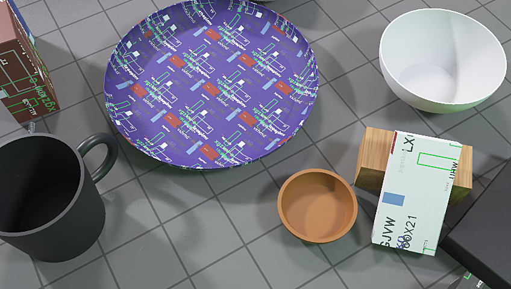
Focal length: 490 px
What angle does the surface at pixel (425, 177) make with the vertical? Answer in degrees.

Around 50°.

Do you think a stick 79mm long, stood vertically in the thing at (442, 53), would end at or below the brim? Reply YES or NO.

NO.

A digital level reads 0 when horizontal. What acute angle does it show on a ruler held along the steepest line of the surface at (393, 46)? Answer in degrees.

Around 58°.

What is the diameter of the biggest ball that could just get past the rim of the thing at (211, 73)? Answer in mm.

Around 224mm.

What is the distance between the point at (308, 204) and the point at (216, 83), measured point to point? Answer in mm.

Around 172mm.

